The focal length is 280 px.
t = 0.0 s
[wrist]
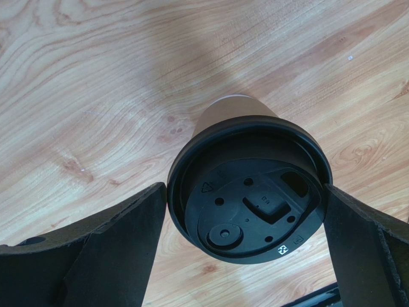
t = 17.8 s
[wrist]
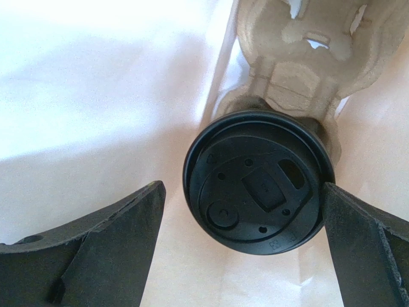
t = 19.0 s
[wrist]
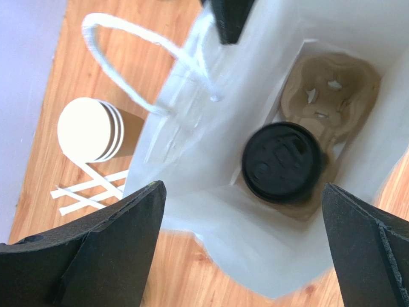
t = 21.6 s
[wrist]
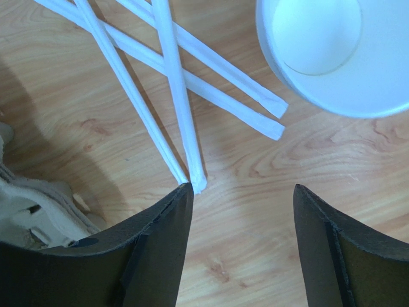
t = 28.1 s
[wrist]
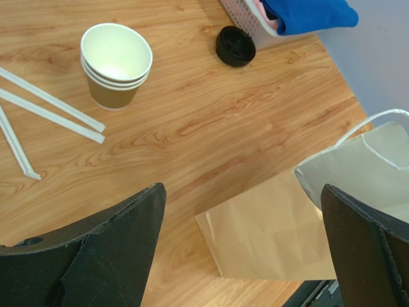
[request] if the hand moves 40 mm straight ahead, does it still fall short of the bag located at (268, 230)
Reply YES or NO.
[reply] YES
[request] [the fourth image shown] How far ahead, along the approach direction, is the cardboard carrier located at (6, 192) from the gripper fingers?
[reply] approx. 20 mm
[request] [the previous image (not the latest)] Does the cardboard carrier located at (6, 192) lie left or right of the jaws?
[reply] left
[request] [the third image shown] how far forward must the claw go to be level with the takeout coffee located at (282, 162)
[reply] approx. 85 mm
